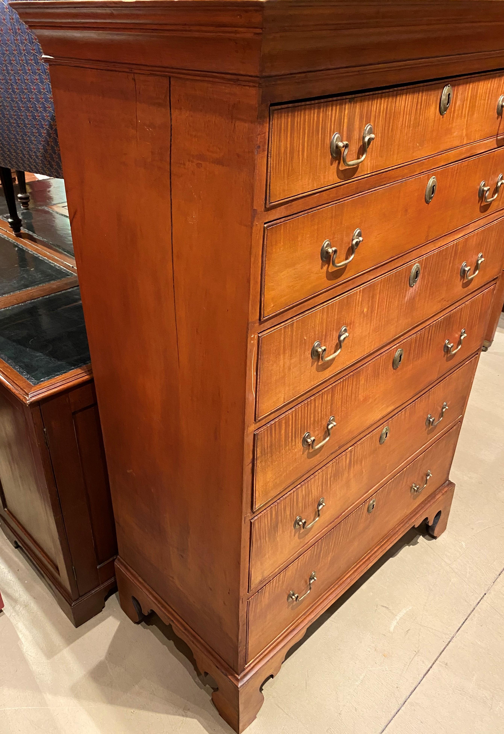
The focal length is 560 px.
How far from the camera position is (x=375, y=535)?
163 centimetres

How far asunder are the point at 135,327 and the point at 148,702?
1.00 metres

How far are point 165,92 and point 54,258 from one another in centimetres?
128

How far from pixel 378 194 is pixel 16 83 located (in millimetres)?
990

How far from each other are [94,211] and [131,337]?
0.82 feet

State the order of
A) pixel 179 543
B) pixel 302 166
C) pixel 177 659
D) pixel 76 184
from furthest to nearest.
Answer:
pixel 177 659
pixel 179 543
pixel 76 184
pixel 302 166

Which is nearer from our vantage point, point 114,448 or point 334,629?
point 114,448

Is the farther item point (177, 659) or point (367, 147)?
point (177, 659)

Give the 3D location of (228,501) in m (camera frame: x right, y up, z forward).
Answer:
(-0.05, -0.26, 1.07)

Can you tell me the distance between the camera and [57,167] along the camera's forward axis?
1.48 metres

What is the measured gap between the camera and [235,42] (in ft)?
2.21

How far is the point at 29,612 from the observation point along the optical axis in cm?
166

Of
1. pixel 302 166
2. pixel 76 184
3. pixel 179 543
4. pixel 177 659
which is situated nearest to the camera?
pixel 302 166

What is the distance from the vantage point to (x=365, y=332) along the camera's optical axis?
1119 mm

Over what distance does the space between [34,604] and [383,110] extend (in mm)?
1618

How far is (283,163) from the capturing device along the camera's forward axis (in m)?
0.77

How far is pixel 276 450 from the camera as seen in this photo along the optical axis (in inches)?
41.4

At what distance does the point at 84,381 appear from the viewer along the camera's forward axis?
53.2 inches

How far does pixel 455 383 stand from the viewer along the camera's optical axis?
5.28ft

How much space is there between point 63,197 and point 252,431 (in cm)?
209

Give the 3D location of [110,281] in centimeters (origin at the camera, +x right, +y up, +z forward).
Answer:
(-28, 17, 111)

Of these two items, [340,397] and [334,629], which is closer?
[340,397]

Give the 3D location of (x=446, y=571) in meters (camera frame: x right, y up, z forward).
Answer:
(0.63, -0.66, 1.82)
